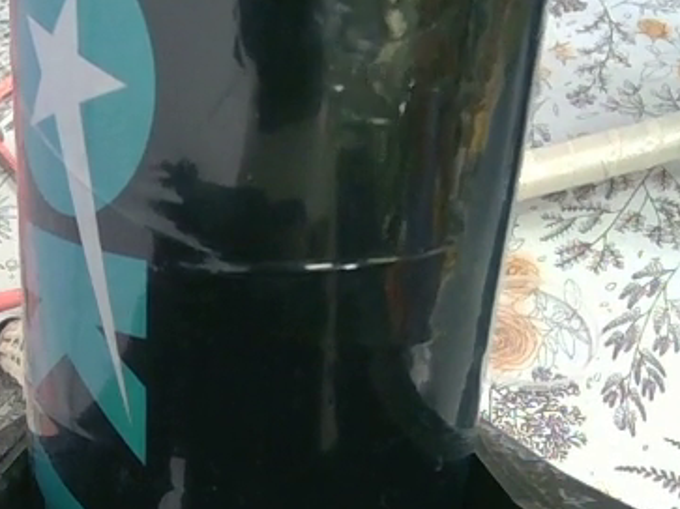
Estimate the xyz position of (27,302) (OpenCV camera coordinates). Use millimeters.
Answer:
(-38, 6, 95)

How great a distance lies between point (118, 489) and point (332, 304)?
0.03m

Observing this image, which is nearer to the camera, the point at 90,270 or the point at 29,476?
the point at 90,270

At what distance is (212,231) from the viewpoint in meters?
0.08

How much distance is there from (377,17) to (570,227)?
1.283 ft

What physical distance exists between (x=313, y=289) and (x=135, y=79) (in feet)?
0.09

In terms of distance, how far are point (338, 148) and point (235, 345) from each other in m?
0.02

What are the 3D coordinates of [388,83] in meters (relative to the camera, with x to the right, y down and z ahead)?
(0.004, -0.016, 0.079)

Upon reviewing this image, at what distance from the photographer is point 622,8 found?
0.59 metres

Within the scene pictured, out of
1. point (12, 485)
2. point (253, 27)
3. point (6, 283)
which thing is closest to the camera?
point (253, 27)

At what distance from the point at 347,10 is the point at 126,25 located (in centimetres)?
2.1

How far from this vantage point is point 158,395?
0.280ft

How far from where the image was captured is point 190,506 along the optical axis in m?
0.09

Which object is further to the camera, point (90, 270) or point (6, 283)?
point (6, 283)

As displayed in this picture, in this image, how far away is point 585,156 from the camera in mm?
444

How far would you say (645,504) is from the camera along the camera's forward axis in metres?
0.34

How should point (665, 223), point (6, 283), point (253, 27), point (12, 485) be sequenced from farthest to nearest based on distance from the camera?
point (665, 223) → point (6, 283) → point (12, 485) → point (253, 27)

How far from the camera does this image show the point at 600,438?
36.1cm

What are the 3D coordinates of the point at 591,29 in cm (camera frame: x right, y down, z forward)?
(16.7, -15.1, 57.5)

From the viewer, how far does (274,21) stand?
7.4 cm

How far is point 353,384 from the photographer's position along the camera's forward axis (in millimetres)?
87

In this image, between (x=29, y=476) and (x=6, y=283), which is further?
(x=6, y=283)

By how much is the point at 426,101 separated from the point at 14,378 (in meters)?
0.35
